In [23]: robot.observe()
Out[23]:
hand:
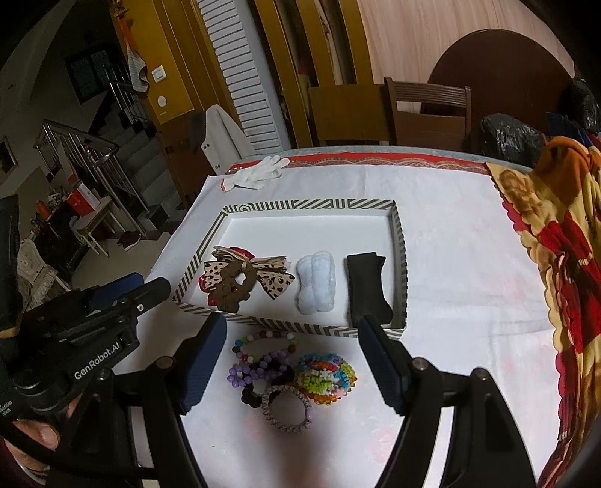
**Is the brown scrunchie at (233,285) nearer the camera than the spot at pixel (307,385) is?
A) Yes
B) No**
B

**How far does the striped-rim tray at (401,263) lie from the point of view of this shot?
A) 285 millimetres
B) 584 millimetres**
A

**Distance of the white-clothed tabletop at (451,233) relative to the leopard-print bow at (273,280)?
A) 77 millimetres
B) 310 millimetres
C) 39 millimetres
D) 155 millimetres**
B

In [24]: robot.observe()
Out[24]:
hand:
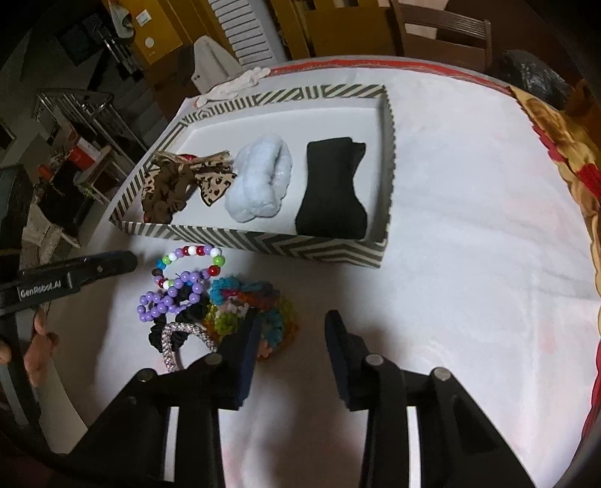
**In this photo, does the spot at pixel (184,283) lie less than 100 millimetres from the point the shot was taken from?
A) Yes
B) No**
B

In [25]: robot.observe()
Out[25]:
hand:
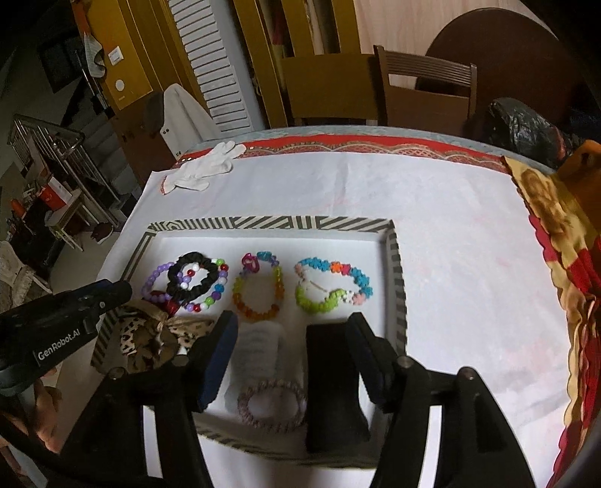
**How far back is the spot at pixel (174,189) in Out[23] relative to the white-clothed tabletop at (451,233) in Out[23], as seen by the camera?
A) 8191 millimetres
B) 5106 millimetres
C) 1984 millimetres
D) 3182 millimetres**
C

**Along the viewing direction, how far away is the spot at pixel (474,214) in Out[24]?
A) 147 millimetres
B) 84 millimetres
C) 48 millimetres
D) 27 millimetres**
A

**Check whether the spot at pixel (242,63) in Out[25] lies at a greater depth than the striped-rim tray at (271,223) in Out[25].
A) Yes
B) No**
A

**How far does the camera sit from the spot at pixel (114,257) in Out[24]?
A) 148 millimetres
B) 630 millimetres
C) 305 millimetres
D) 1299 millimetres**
A

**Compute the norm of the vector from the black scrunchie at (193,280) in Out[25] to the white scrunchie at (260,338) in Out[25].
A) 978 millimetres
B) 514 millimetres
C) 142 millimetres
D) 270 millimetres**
C

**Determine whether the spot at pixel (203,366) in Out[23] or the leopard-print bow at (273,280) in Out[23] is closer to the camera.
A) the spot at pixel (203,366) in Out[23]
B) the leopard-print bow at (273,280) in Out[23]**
A

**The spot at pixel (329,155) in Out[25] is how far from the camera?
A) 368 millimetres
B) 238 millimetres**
A

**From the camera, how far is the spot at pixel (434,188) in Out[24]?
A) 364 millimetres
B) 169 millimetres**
B

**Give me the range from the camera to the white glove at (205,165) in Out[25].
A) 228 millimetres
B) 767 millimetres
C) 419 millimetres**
C

